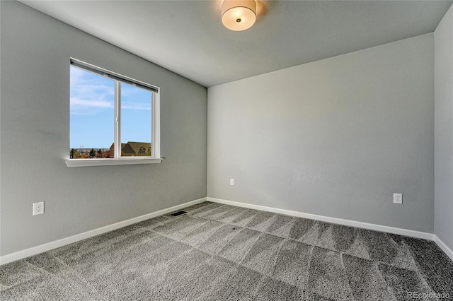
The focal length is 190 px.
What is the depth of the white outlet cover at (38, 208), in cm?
185.8
